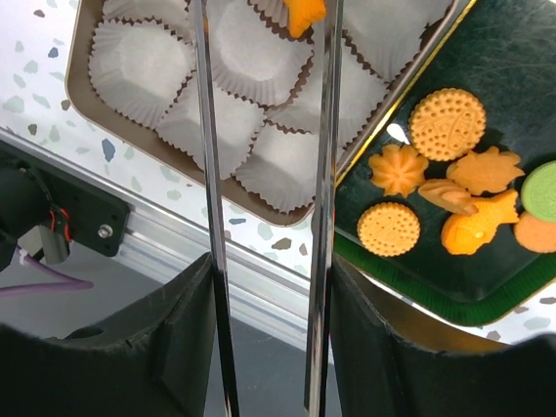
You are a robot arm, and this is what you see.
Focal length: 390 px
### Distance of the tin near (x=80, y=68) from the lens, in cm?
25.7

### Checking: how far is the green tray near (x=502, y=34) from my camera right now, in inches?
9.2

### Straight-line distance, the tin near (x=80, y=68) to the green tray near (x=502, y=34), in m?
0.270

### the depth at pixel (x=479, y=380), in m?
0.046

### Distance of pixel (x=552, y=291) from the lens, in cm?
32.0

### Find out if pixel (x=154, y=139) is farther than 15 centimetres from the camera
yes

